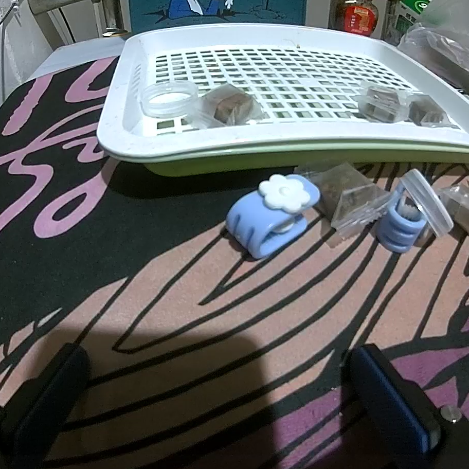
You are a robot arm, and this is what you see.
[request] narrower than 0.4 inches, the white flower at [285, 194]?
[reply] no
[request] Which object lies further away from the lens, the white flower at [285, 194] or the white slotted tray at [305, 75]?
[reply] the white slotted tray
